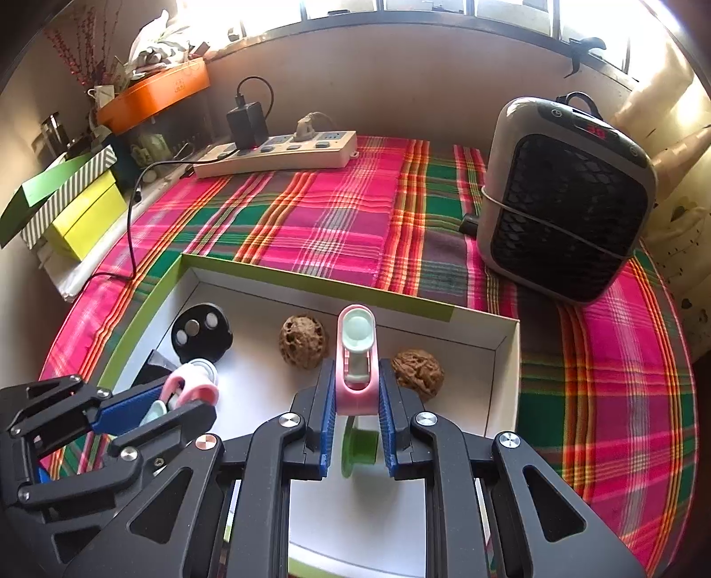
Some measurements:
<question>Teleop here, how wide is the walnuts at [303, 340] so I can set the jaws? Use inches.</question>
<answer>1.1</answer>
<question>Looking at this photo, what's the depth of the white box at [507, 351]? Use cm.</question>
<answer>12.9</answer>
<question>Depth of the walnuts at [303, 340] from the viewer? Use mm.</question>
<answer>141</answer>
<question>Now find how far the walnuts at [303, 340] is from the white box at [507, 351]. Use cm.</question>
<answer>11.0</answer>
